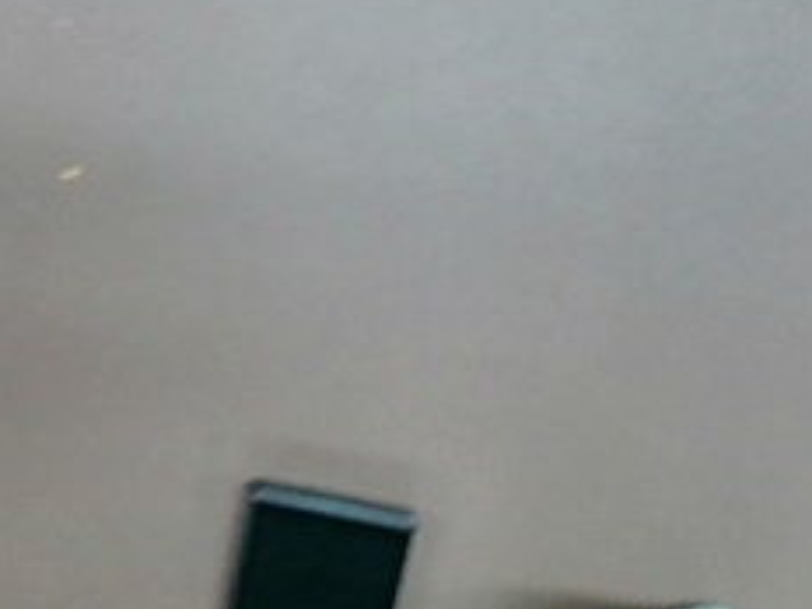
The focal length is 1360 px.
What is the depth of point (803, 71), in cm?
56.6
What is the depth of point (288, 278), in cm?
57.8
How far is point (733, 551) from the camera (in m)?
0.590
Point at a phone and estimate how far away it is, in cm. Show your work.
Position in the image: (320, 554)
Opposite edges: (236, 571), (394, 604)
Size in the image = √((394 − 236)² + (604 − 571)²) = 161 px
True size ≈ 7.0 cm
Depth = focal length × true size / size in the image = 1360 × 7.0 / 161 = 59.1 cm
